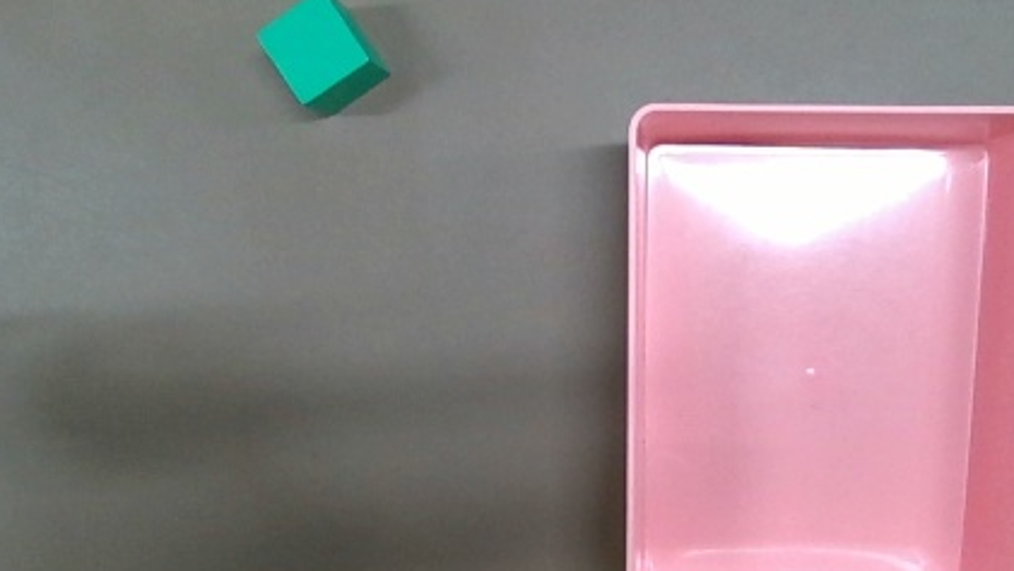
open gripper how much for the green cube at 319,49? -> 5.5 centimeters.
